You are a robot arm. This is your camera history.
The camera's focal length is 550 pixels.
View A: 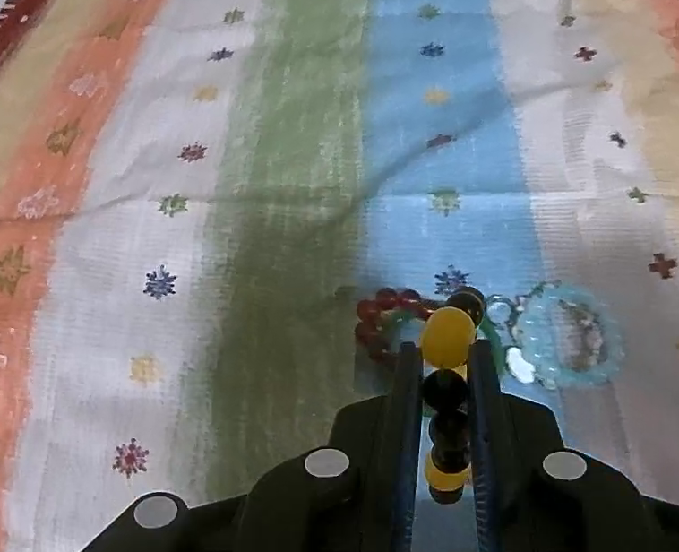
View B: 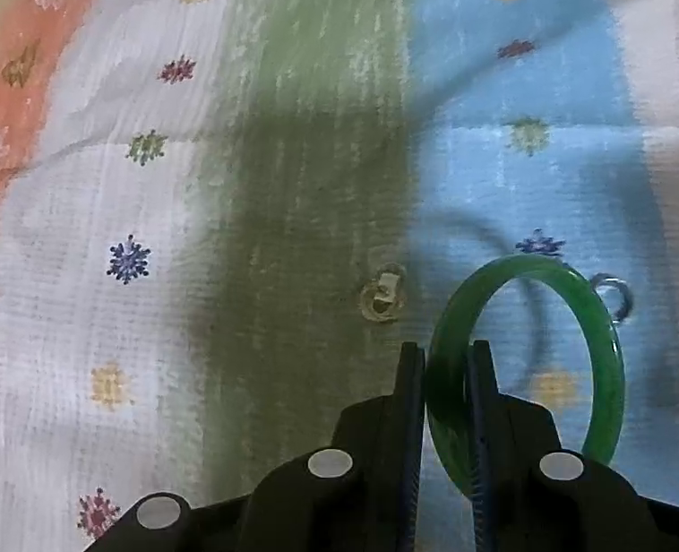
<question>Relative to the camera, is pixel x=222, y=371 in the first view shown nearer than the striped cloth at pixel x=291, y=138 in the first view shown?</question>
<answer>Yes</answer>
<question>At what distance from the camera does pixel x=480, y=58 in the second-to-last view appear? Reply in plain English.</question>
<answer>The camera is 0.440 metres from pixel x=480, y=58 in the second-to-last view.</answer>
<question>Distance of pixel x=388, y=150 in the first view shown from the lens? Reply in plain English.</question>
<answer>Approximately 0.392 metres.</answer>
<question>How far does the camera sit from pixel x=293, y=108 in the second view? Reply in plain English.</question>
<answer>The camera is 0.266 metres from pixel x=293, y=108 in the second view.</answer>
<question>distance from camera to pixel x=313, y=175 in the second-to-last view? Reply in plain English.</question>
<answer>Roughly 0.385 metres.</answer>
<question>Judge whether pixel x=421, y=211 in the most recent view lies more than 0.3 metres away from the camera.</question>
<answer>No</answer>
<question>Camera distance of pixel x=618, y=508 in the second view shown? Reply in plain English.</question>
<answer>The depth is 0.066 metres.</answer>
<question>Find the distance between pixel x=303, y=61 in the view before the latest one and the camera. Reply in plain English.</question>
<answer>Maybe 0.449 metres.</answer>
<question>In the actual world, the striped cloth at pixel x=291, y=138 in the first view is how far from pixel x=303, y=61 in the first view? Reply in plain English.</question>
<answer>Approximately 0.093 metres.</answer>
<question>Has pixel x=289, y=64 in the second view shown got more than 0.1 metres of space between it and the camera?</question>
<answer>Yes</answer>
